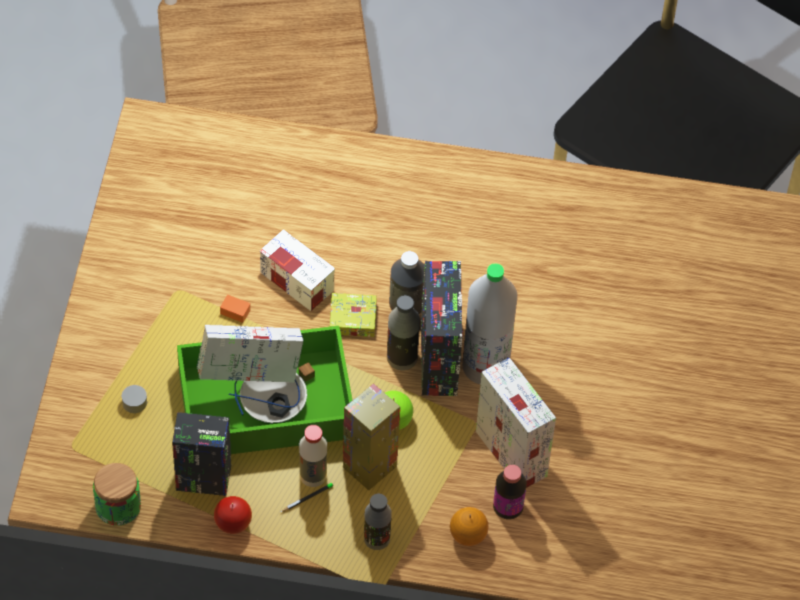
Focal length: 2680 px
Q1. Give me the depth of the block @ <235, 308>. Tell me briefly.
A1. The block @ <235, 308> sits about 5.01 m away.

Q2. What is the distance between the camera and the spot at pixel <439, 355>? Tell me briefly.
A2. I'd estimate 4.83 m.

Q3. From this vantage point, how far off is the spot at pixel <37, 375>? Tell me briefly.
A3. Close to 5.79 m.

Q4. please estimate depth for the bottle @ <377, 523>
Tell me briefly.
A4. About 4.68 m from the camera.

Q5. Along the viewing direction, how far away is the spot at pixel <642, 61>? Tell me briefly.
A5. Close to 5.74 m.

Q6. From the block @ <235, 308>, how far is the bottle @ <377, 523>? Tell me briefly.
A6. I get 0.57 m.

